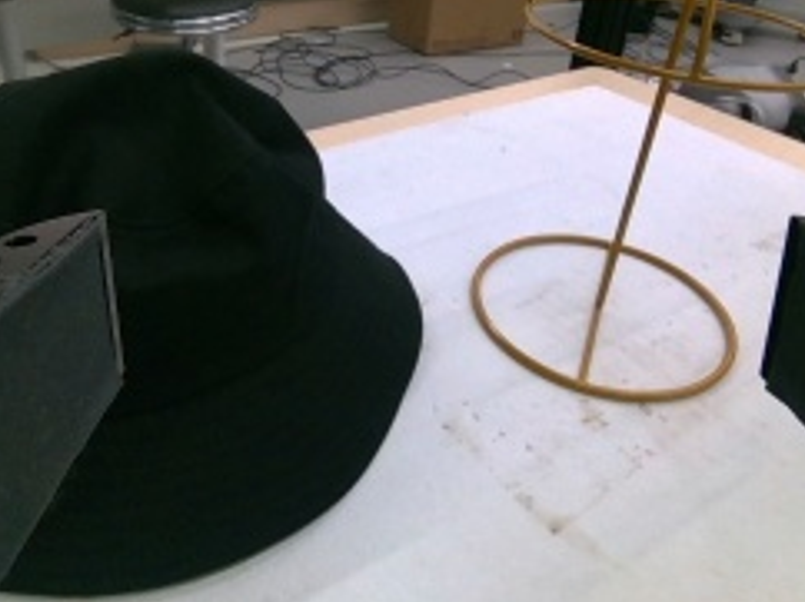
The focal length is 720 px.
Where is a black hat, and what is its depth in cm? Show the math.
Pixel: (267, 304)
Opposite edges: (21, 84), (264, 543)
Apparent size = √((264 − 21)² + (543 − 84)²) = 519 px
Real size ≈ 20.8 cm
Distance from the camera = focal length × real size ÷ apparent size = 720 × 20.8 ÷ 519 = 28.9 cm
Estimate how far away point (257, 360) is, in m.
0.313
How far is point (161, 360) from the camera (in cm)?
28.6
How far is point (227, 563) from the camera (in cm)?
28.7
